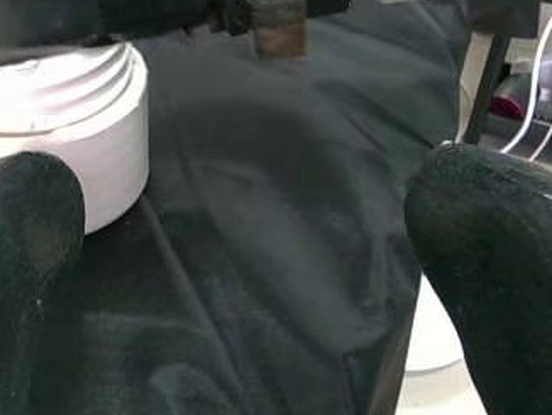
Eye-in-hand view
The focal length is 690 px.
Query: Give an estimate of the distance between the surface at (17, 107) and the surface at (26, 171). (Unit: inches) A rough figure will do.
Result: My estimate is 2 inches.
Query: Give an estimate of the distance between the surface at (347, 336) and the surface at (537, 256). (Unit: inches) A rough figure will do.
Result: My estimate is 4 inches.
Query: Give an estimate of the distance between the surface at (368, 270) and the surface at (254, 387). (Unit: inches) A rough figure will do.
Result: My estimate is 2 inches.
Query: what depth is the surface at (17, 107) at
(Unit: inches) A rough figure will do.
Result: 5 inches, roughly.
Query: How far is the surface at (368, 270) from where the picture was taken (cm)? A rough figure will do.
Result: The depth is 19 centimetres.
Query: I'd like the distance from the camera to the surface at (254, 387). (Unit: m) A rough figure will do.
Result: 0.16 metres, roughly.
